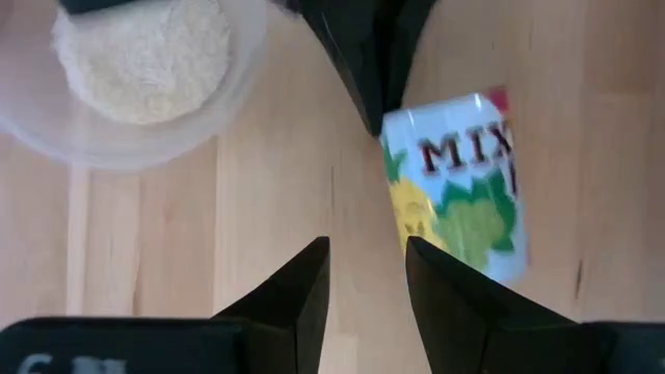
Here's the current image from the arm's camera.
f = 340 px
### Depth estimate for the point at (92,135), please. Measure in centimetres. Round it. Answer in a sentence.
The depth of the point at (92,135) is 21 centimeters.

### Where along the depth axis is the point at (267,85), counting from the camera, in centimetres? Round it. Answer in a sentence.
Relative to the camera, the point at (267,85) sits at a depth of 22 centimeters.

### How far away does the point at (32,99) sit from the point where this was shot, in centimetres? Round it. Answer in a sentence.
Seen from the camera, the point at (32,99) lies at a depth of 20 centimeters.

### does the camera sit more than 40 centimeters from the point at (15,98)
nope

